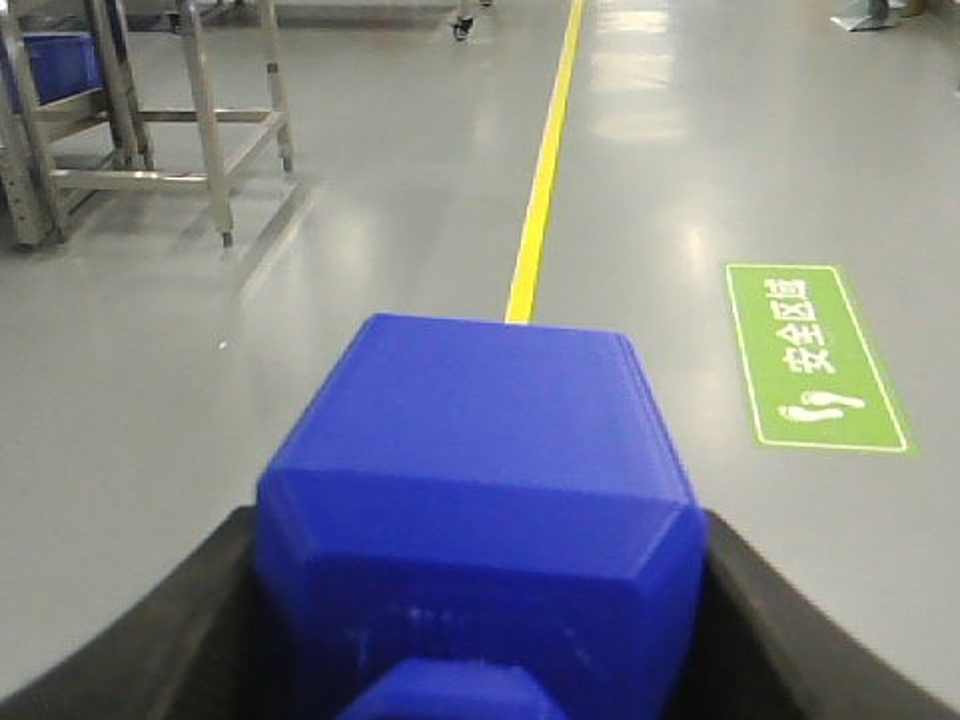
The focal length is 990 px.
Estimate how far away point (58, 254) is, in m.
2.62
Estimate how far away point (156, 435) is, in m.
1.89
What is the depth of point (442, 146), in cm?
328.1
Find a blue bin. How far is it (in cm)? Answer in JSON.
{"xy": [476, 499], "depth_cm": 9.6}
